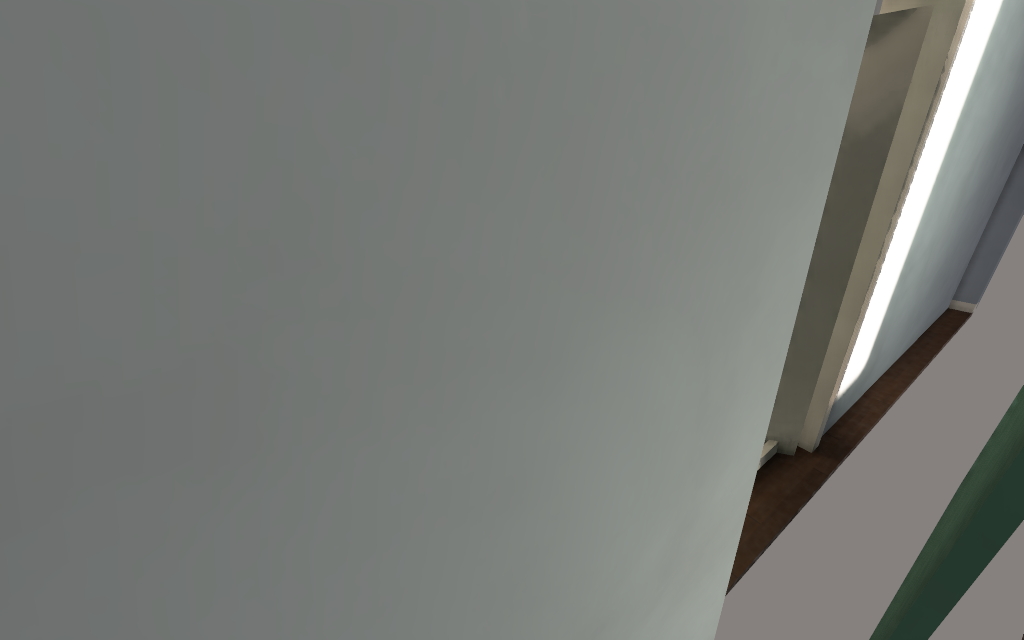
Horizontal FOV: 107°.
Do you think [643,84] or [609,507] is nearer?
[643,84]

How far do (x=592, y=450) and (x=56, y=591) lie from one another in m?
0.223

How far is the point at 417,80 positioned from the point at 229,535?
0.163m

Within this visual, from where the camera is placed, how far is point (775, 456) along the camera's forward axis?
7.181 ft

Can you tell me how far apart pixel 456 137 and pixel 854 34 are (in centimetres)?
29.1

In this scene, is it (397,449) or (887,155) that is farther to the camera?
(887,155)

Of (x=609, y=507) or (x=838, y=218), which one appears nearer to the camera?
(x=609, y=507)

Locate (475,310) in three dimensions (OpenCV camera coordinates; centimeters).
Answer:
(-1.5, -0.4, 15.5)

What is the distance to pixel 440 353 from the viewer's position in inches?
6.02

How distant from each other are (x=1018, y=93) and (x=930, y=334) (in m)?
1.695

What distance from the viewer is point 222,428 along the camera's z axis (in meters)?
0.118

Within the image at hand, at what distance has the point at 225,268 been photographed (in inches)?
4.14

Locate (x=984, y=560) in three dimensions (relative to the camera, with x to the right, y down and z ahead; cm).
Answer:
(60.4, 30.7, 48.5)

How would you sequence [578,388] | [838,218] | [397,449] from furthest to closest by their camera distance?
1. [838,218]
2. [578,388]
3. [397,449]

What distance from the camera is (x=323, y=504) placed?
0.482 feet

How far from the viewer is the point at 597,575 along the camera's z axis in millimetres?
304

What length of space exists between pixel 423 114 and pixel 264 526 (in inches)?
6.02

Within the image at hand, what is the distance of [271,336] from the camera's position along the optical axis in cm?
11.7

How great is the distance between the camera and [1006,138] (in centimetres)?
230.3

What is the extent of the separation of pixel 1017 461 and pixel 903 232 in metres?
1.935

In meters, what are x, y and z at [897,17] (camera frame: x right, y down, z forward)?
(1.282, -1.006, 1.262)

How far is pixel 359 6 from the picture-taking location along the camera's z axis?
0.335 ft

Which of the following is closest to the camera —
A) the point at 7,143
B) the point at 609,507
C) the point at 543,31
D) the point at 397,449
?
the point at 7,143
